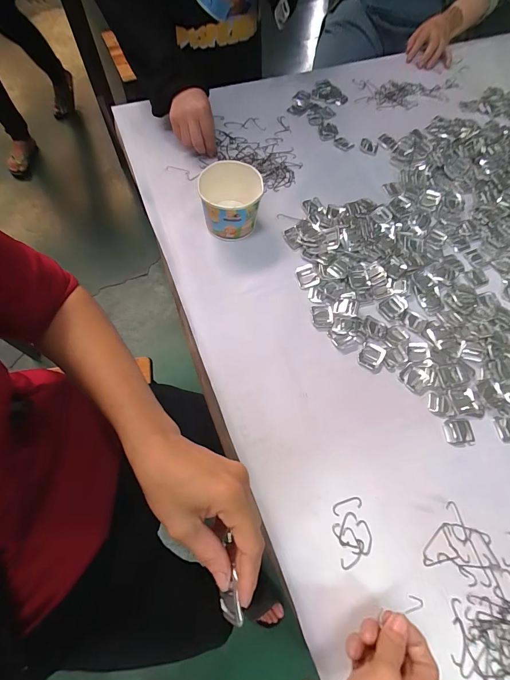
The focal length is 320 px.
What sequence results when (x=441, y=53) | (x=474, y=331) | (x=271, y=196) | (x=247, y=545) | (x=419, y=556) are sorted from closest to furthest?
(x=247, y=545), (x=419, y=556), (x=474, y=331), (x=271, y=196), (x=441, y=53)

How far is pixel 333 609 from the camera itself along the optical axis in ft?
1.038

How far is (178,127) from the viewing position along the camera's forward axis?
1.784 ft

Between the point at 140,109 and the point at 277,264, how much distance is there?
42.9 centimetres

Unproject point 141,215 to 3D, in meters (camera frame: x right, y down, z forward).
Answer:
(-0.655, -0.721, 1.843)

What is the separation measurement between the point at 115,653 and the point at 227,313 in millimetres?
468

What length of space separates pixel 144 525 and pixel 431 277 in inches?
22.29

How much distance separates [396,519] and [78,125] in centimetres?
250.6

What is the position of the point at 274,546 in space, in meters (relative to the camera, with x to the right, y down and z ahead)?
(0.021, 0.220, 0.341)

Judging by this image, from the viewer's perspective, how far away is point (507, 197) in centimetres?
57.1

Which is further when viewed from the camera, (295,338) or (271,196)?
(271,196)

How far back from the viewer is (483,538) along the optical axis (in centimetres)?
34.9

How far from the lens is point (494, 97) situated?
716 mm

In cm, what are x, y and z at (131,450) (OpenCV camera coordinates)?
(-9.5, 8.5, 24.6)

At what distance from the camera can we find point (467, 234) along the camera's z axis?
533 mm

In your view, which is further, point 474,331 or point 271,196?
point 271,196

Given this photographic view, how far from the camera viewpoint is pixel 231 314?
454 mm

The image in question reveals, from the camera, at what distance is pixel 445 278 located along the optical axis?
19.16 inches

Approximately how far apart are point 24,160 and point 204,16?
5.473 feet

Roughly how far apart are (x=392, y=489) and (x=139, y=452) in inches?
11.37

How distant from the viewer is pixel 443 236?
529 millimetres

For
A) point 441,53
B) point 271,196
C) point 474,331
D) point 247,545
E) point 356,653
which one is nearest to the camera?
point 247,545

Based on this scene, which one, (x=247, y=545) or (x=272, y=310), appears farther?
(x=272, y=310)
